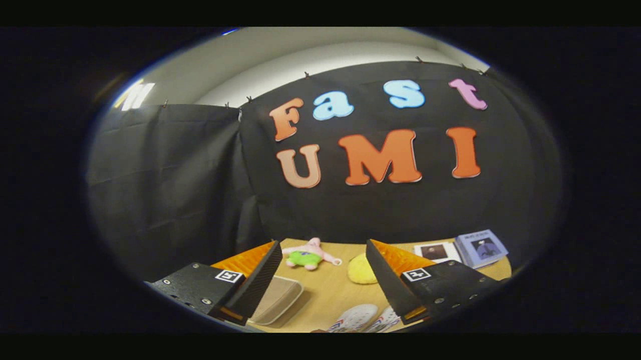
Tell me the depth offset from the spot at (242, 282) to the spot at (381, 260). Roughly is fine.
Roughly 28 mm.

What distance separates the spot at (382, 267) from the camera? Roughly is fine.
Roughly 94 mm.

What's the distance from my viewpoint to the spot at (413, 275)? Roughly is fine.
Roughly 64 mm.

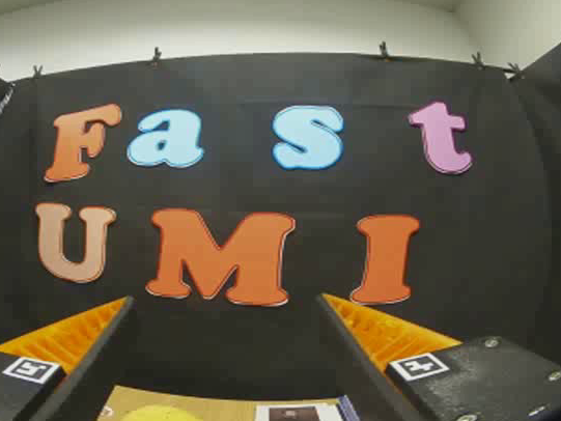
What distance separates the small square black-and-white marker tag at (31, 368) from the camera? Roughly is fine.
Roughly 59 mm.

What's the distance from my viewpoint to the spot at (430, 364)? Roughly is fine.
Roughly 80 mm.

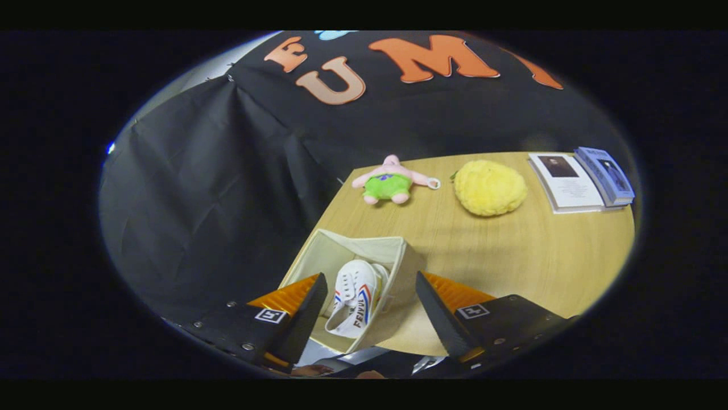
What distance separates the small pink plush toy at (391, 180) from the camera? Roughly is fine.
Roughly 466 mm.

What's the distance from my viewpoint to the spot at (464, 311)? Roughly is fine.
Roughly 67 mm.

